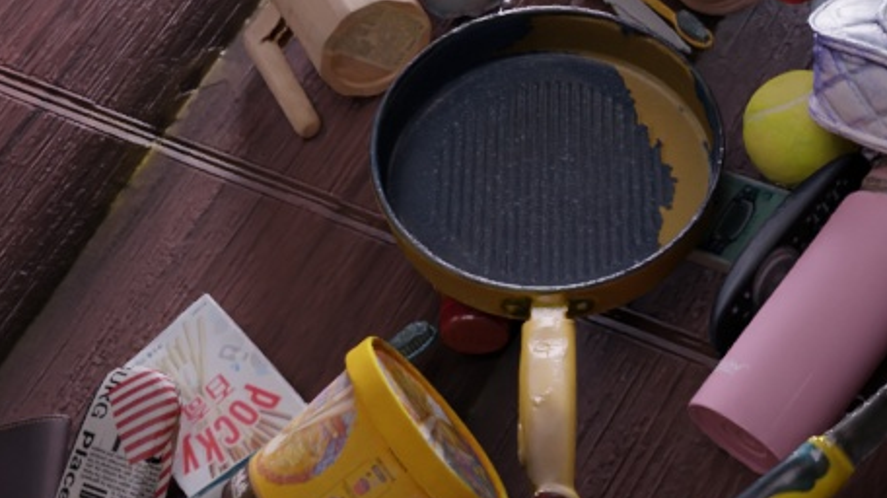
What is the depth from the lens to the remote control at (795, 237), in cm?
95.9
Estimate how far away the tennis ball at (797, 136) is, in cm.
99.1
